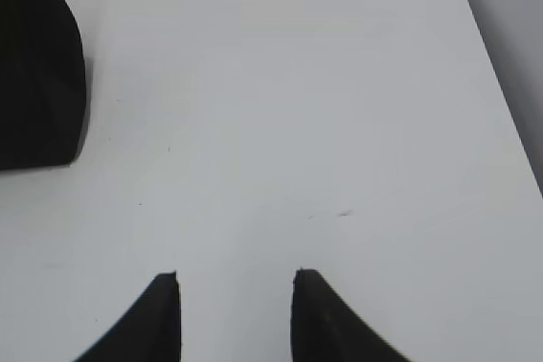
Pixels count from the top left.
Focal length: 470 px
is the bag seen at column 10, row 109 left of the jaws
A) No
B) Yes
B
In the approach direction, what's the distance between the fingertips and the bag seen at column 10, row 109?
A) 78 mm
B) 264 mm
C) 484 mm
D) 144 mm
B
